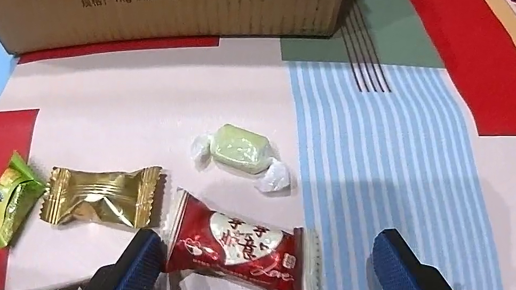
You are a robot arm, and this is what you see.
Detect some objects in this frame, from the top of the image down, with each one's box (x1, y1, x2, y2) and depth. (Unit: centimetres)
light green wrapped candy: [192, 124, 290, 192], 14.2 cm
gold wrapped candy: [41, 166, 162, 228], 13.0 cm

